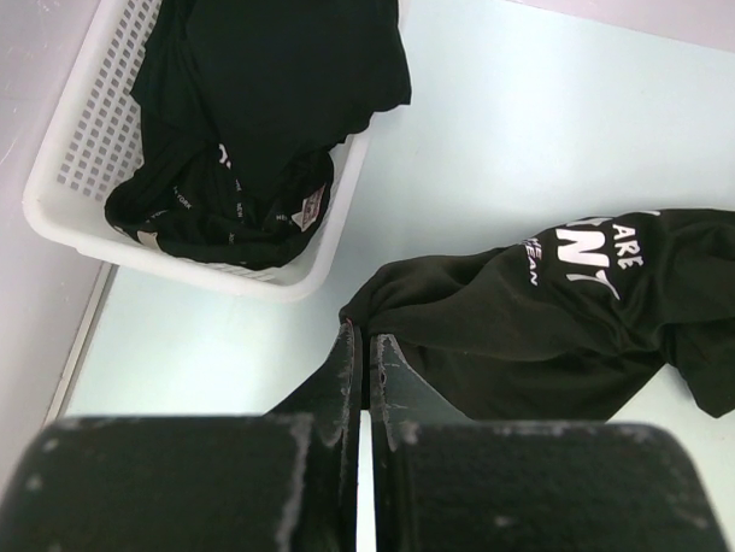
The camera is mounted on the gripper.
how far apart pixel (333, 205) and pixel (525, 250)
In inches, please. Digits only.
8.0
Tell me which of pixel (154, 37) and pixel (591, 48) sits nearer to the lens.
pixel (154, 37)
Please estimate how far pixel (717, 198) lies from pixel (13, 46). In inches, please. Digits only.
25.7
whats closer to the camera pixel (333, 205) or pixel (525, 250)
pixel (333, 205)
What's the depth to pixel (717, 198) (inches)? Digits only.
19.1
